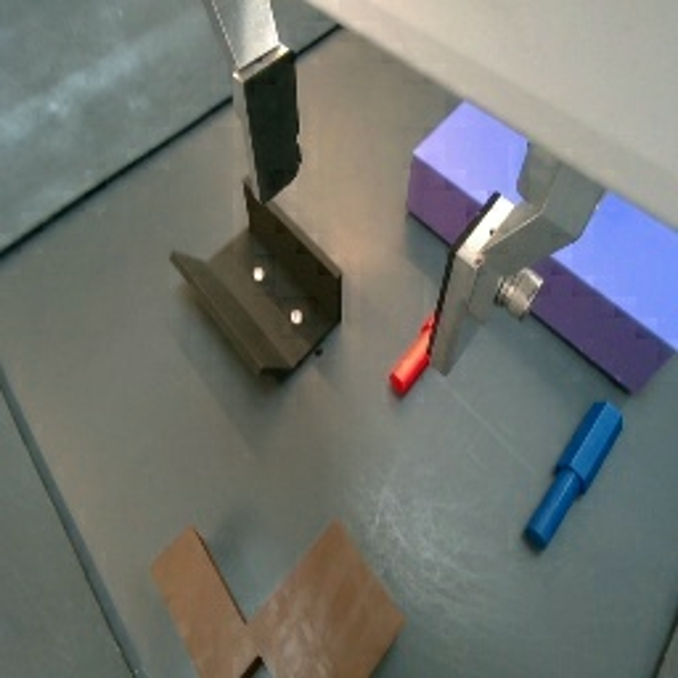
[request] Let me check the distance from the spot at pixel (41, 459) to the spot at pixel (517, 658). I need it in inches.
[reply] 13.8
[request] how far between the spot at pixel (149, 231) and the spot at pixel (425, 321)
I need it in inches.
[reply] 10.8
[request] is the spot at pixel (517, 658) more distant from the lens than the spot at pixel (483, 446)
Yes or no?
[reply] No.
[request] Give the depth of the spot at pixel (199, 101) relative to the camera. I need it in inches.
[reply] 18.6
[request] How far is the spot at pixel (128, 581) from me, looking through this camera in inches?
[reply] 10.8
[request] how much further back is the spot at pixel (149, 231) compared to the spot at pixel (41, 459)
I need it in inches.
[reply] 3.8
